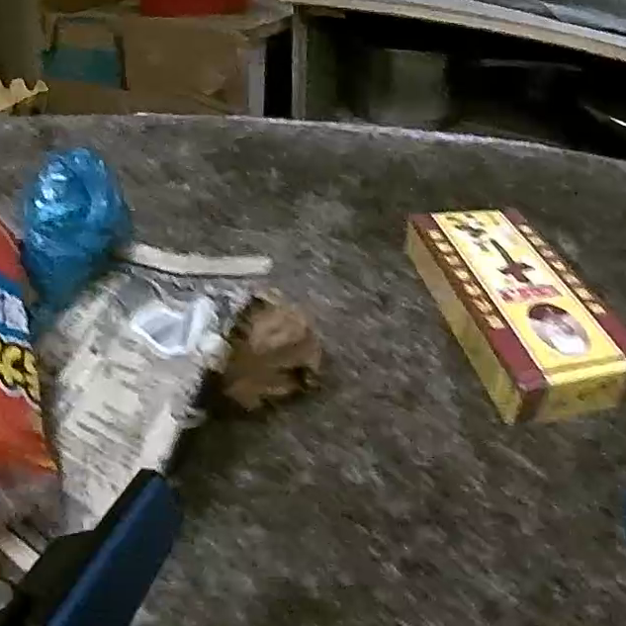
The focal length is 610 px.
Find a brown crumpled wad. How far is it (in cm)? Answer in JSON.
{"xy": [276, 352], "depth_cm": 19.3}
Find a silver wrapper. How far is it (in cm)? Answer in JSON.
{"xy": [127, 363], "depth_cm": 17.7}
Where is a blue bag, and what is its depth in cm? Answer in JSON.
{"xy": [73, 223], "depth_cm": 20.1}
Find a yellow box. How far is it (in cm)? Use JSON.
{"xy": [522, 313], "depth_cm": 23.3}
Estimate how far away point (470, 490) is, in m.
0.187
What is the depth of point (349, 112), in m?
0.873
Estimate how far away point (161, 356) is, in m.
0.174
